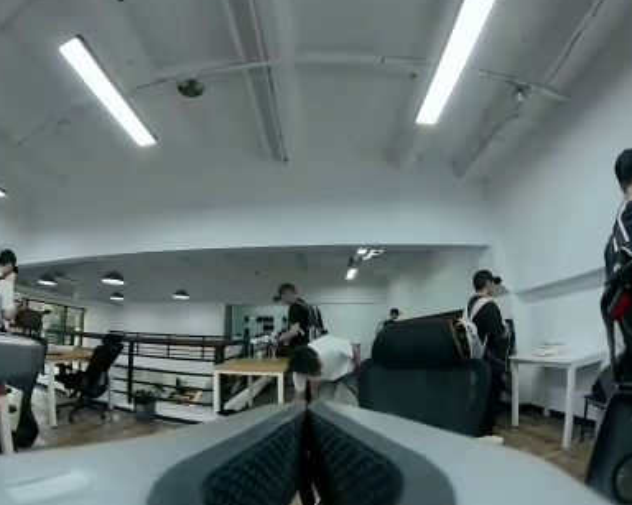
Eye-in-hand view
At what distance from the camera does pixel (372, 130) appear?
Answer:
Approx. 294.6 cm
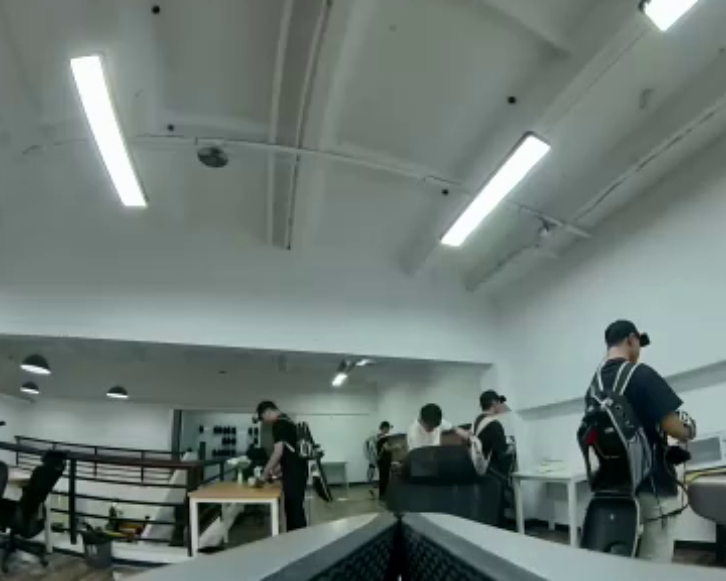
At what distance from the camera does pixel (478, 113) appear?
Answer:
Approx. 221.6 cm
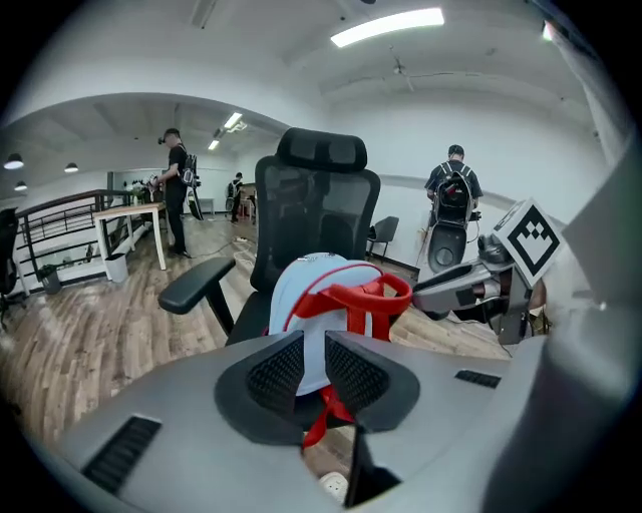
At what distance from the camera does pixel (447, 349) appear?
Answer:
Approx. 93.6 cm
